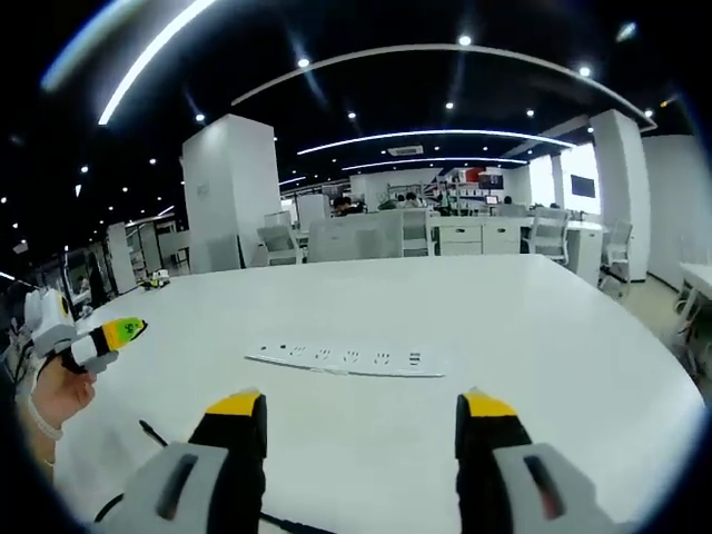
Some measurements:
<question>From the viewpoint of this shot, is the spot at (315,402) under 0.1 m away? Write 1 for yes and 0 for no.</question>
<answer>0</answer>
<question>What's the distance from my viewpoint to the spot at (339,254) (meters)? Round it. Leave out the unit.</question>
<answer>0.98</answer>
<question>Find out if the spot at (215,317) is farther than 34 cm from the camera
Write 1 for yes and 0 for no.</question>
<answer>1</answer>
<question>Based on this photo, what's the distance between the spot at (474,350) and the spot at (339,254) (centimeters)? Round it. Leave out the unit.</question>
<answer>78</answer>
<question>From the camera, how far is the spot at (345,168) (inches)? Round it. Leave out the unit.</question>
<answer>192</answer>
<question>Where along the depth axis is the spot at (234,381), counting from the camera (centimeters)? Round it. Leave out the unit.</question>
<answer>27</answer>
